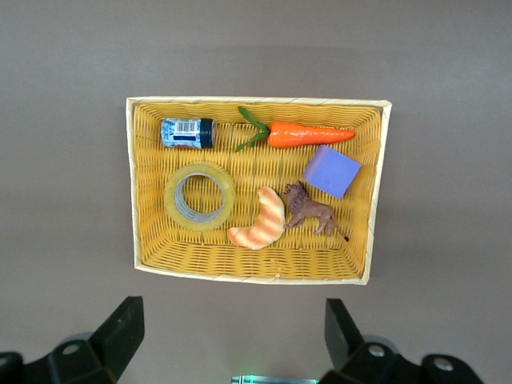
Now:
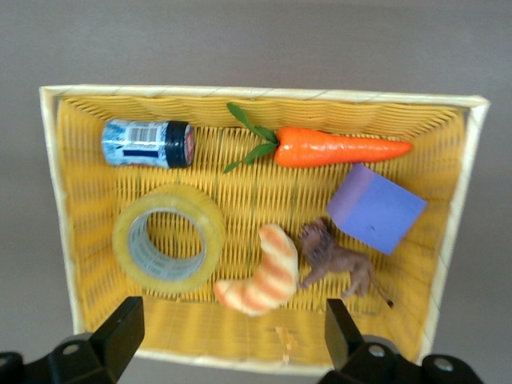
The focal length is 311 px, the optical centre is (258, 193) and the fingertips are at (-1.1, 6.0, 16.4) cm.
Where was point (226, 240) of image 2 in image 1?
[236, 200]
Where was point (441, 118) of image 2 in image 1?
[368, 114]
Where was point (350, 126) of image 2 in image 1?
[314, 120]
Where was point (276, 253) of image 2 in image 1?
[269, 203]
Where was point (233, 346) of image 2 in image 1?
[241, 269]
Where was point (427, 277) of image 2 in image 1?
[366, 216]
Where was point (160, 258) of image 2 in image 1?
[191, 211]
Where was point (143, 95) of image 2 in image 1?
[188, 102]
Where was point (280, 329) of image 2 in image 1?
[273, 259]
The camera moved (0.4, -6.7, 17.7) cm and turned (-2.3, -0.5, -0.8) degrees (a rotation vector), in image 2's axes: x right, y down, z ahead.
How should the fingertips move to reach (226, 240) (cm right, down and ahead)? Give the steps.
In image 1: (236, 200)
Lens distortion: small
Corrected for the turn = (236, 200) rotated by (2.3, 0.5, 0.8) degrees = (239, 187)
Shift in y = 187 - 240 = -53 px
Pixels from centre = 187 - 193 = -6 px
Depth = (focal length * move down - pixels from centre * move ahead) / shift = (311 * (-6.7) - (-6) * 17.7) / (-53) = (-2083.7 - (-106.2)) / (-53) = -1977.5 / (-53) = 37.3 cm
Right of the camera = (x - centre x) * depth / focal length = (226 - 258) * 37.3 / 311 = -3.8 cm
Down from the camera = (y - centre y) * depth / focal length = (240 - 193) * 37.3 / 311 = 5.6 cm
Offset = (right, down, depth) - fingertips = (-3.8, 5.6, 37.3) - (-1.1, 6.0, 16.4) = (-2.7, -0.4, 20.9) cm
Is that point where the fingertips would close? no
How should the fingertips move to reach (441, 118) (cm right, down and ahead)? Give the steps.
In image 1: (368, 114)
Lens distortion: small
Corrected for the turn = (368, 114) rotated by (2.3, 0.5, 0.8) degrees = (373, 102)
Shift in x = 373 - 441 = -68 px
Pixels from centre = 373 - 258 = 115 px
Depth = (focal length * move right - pixels from centre * move ahead) / shift = (311 * 0.4 - 115 * 17.7) / (-68) = (124.4 - 2035.5) / (-68) = -1911.1 / (-68) = 28.1 cm
Right of the camera: about 16.7 cm
Down from the camera: about -6.8 cm
Offset = (right, down, depth) - fingertips = (16.7, -6.8, 28.1) - (-1.1, 6.0, 16.4) = (17.8, -12.8, 11.7) cm
Is that point where the fingertips would close? no
